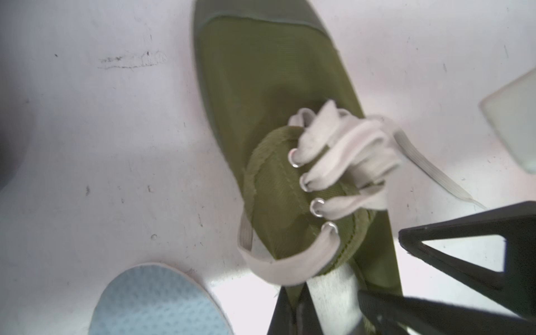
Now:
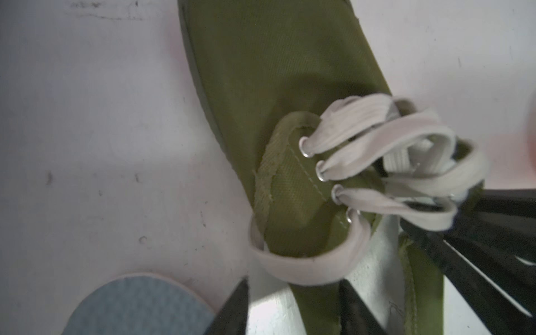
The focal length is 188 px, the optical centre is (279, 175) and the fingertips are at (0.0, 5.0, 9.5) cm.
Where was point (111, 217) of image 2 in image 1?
[130, 219]
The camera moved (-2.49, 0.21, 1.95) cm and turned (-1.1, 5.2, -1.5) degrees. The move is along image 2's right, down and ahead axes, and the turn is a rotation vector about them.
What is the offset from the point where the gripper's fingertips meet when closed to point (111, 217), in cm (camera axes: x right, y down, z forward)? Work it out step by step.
Same point in image 1: (130, 219)
Lens distortion: small, but non-square pixels can throw off triangulation
Estimated depth: about 9.6 cm
Right of the camera = (x - centre x) * depth / focal length = (111 - 279) * 9.6 / 188 = -8.6 cm
Down from the camera = (y - centre y) * depth / focal length = (217 - 175) * 9.6 / 188 = 2.1 cm
Offset = (right, down, depth) - fingertips = (-8.6, 2.1, 9.6) - (0.0, 5.0, 9.5) = (-8.6, -2.9, 0.1) cm
Between the fingers? no
